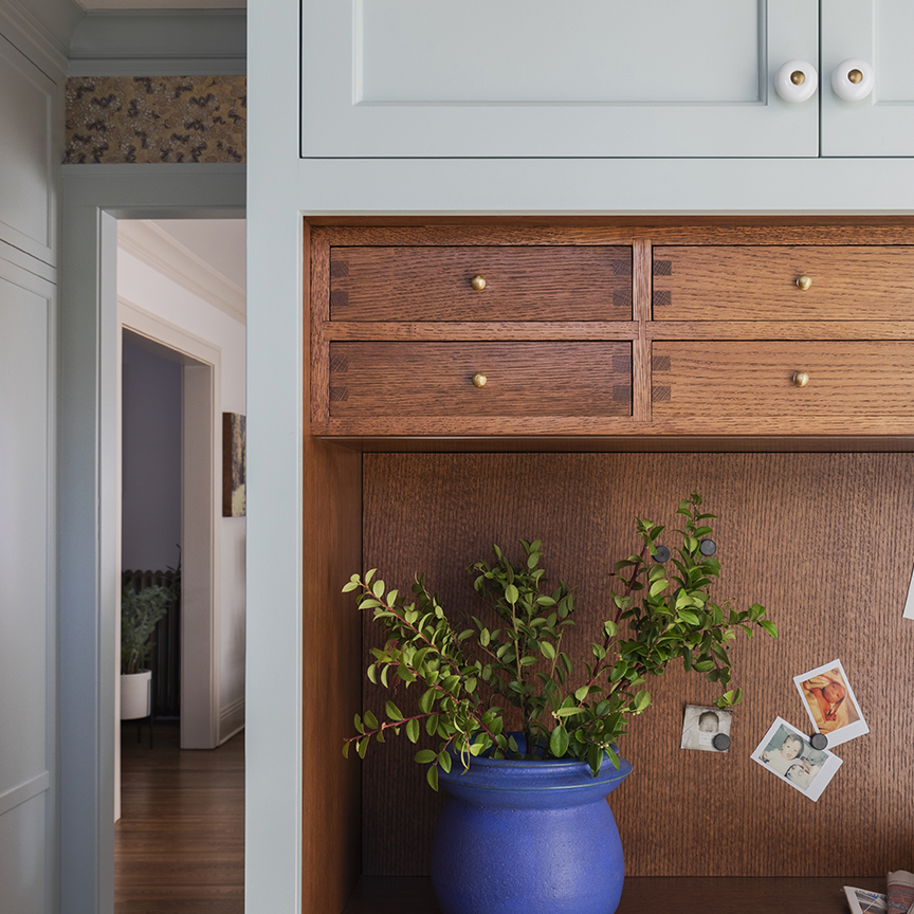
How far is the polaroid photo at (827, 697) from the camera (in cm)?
140.1
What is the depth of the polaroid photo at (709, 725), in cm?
140.2
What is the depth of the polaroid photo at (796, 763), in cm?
139.9
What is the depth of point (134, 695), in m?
6.465
